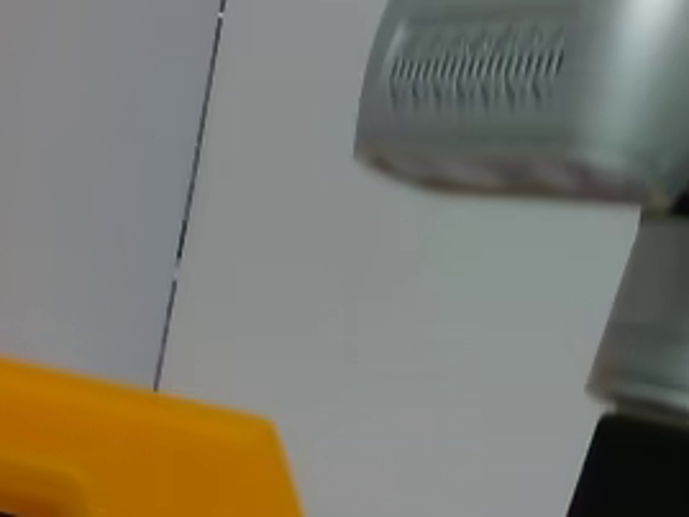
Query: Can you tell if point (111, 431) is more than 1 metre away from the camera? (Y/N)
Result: N
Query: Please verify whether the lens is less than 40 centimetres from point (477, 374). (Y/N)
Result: N
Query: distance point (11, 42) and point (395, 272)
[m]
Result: 0.249 metres
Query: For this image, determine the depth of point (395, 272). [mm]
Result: 861 millimetres
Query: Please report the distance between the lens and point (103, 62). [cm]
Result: 80.2 centimetres
